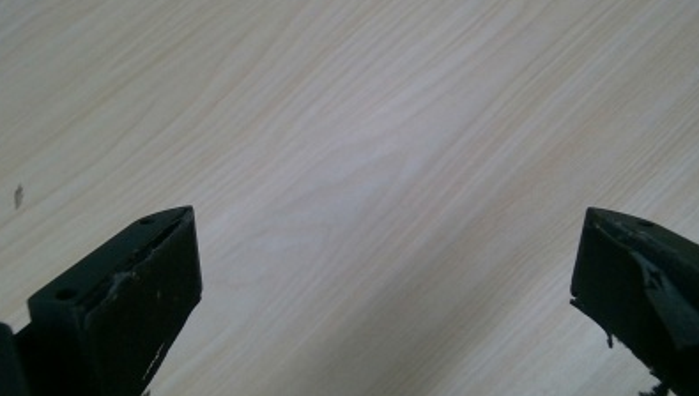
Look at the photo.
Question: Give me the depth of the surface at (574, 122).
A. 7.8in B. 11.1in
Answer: A. 7.8in

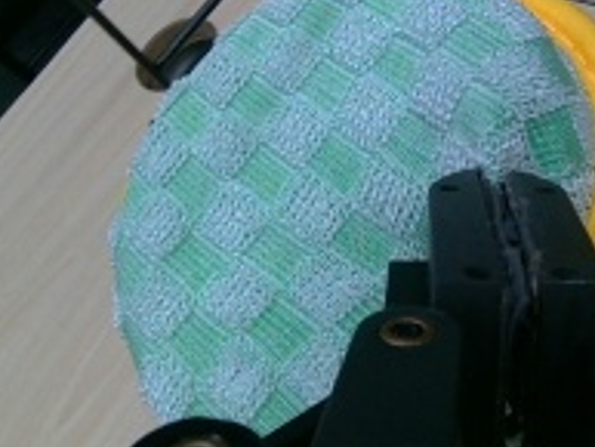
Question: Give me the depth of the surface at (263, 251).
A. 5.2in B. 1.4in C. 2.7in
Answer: A. 5.2in

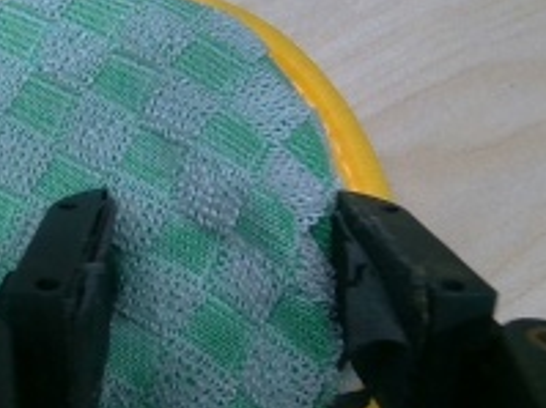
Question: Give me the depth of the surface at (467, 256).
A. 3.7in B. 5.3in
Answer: B. 5.3in

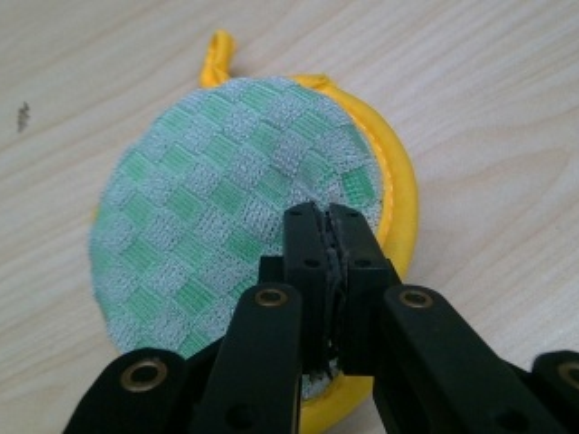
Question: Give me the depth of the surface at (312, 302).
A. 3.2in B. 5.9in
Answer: A. 3.2in

